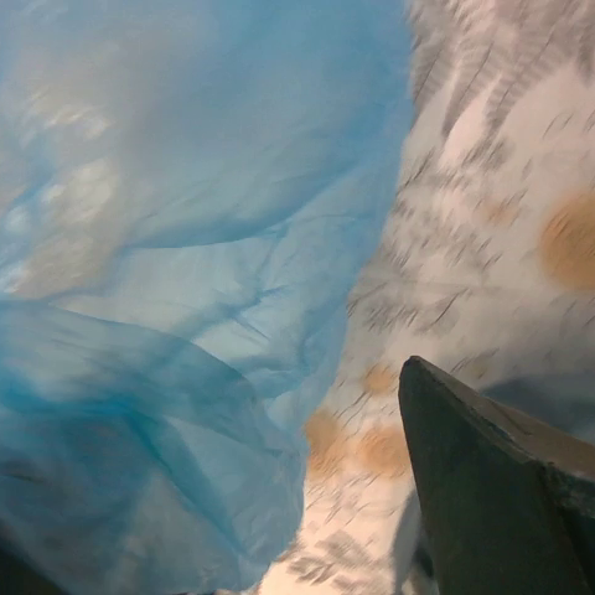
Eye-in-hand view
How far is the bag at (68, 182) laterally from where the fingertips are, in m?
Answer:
I'd say 0.114 m left.
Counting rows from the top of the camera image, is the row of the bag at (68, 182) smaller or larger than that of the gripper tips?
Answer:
The row number is smaller for the bag at (68, 182).
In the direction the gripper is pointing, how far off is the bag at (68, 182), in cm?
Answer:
Roughly 15.8 cm ahead of the tips.
